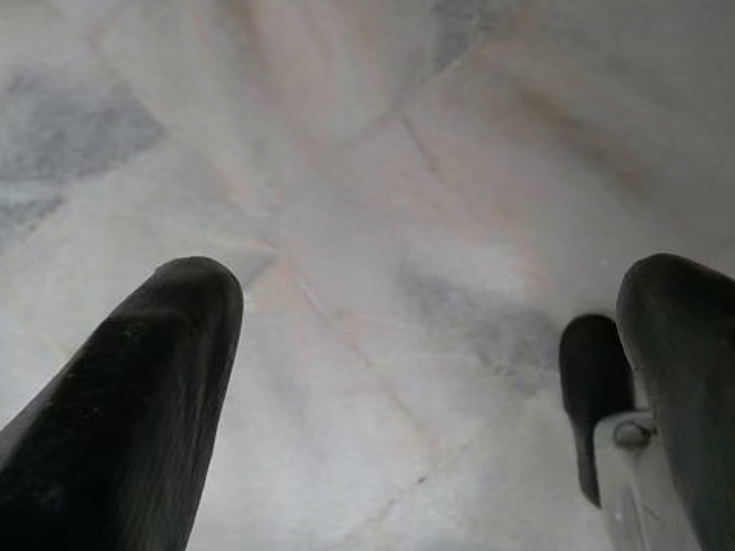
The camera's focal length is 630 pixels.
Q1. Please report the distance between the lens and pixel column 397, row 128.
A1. About 65.8 cm from the camera.

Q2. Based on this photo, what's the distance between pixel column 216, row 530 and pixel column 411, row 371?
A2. approx 27.2 cm

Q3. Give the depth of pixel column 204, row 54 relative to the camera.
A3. Maybe 67.7 cm.

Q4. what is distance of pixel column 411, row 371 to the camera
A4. Estimated at 66.0 cm.

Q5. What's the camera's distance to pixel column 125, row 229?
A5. About 68.7 cm.

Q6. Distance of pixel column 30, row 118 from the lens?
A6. Depth: 69.6 cm.

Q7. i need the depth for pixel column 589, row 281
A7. Roughly 64.1 cm.

